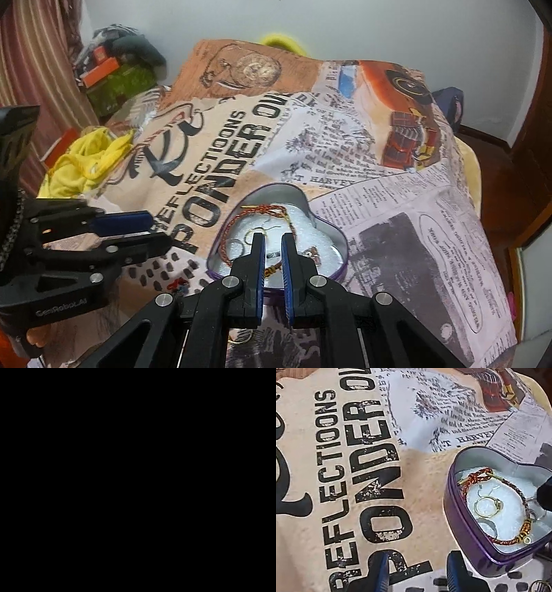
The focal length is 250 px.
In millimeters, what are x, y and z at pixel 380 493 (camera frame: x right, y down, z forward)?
(-26, 11, 188)

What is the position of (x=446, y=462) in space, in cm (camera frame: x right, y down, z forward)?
(3.1, -1.7, 23.3)

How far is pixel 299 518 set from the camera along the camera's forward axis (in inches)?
6.76

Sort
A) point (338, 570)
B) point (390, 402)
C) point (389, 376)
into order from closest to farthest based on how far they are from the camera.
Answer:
1. point (338, 570)
2. point (390, 402)
3. point (389, 376)

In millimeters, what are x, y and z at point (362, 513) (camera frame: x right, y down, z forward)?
(-37, 24, 176)

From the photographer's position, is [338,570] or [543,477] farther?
[543,477]

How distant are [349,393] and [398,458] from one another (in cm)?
10.9

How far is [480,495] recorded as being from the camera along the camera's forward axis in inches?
7.33

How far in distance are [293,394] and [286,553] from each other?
0.597 ft

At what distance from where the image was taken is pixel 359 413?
0.804 ft

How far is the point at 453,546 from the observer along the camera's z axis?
17.8cm

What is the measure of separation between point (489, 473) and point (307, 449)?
162 millimetres

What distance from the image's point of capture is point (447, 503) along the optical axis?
18.9 centimetres

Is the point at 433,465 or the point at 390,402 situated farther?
the point at 390,402

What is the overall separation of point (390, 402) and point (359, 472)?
0.104 metres

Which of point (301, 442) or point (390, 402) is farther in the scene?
point (390, 402)

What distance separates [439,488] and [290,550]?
132 mm

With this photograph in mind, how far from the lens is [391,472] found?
7.89 inches

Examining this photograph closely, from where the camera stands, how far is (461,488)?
0.592 feet

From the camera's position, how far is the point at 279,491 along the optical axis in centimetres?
18.1

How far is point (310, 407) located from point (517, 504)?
0.220 m

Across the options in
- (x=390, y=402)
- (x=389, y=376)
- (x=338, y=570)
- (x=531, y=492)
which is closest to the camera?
(x=338, y=570)

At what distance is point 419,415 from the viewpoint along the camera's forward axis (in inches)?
9.81
